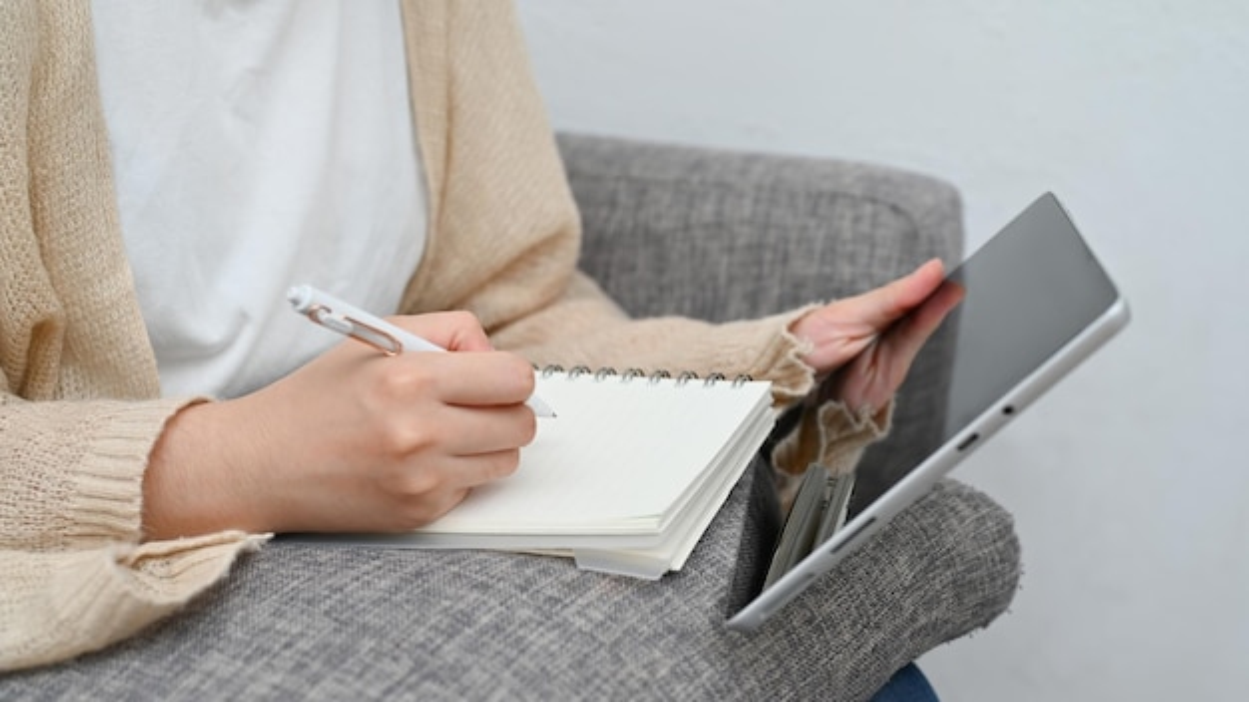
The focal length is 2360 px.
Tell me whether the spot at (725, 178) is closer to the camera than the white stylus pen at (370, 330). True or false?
False.

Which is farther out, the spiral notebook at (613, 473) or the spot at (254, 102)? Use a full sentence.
Of the spiral notebook at (613, 473) and the spot at (254, 102), the camera is farther from the spot at (254, 102).

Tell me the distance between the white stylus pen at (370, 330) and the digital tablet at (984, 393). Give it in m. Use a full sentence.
The actual distance between the white stylus pen at (370, 330) and the digital tablet at (984, 393) is close to 0.272 meters.

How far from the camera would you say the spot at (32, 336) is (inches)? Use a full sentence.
Looking through the camera, the spot at (32, 336) is about 45.1 inches away.

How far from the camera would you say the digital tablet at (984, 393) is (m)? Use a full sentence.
The digital tablet at (984, 393) lies at roughly 1.038 meters from the camera.

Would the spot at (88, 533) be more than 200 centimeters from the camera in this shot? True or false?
False.

